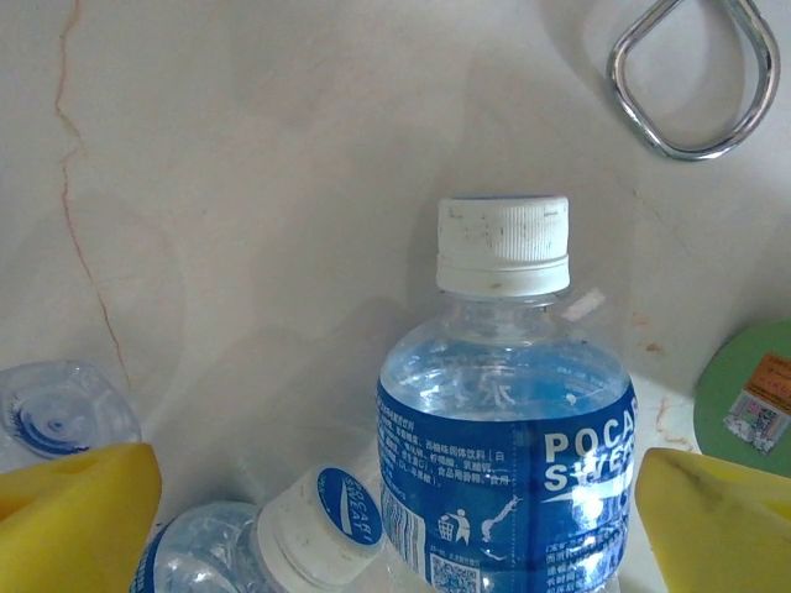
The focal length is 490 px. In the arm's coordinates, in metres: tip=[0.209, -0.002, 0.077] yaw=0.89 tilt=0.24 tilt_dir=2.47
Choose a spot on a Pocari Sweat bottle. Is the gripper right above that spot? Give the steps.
Pocari Sweat bottle: at (501, 420)
Where the gripper would land: (399, 435)
Gap right in the picture ≈ 0.021 m
Gap up in the picture ≈ 0.007 m
Picture right, in the arm's axes = (cos(yaw), sin(yaw)) = (cos(0.89), sin(0.89)) = (0.629, 0.777)
Picture up, in the arm's axes = (-sin(yaw), cos(yaw)) = (-0.777, 0.629)
Move = gap right · picture right + gap up · picture up = 0.021 · (0.629, 0.777) + 0.007 · (-0.777, 0.629) = (0.008, 0.021) m
Goal = tip + move = (0.209, -0.002) + (0.008, 0.021) = (0.217, 0.019) m
Distance to move = √(0.008² + 0.021²) = 0.022 m
Lined up (within 0.02 m)? 0.022 ≥ 0.02, so no
